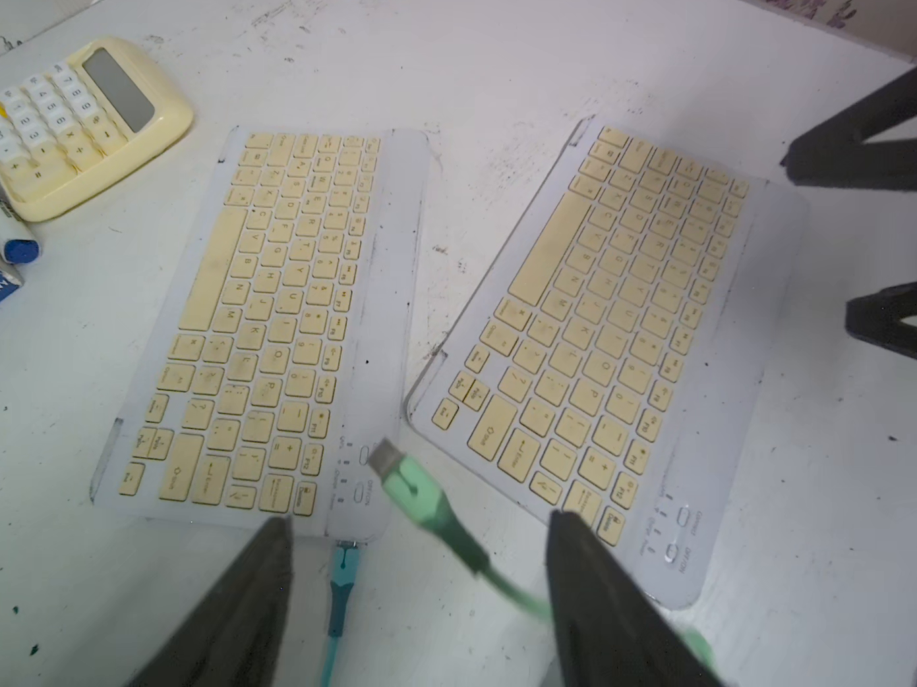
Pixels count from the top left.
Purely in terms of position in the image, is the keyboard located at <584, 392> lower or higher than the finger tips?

higher

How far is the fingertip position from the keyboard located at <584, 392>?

155 millimetres

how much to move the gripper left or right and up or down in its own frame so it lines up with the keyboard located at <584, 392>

right: 82 millimetres, then down: 60 millimetres

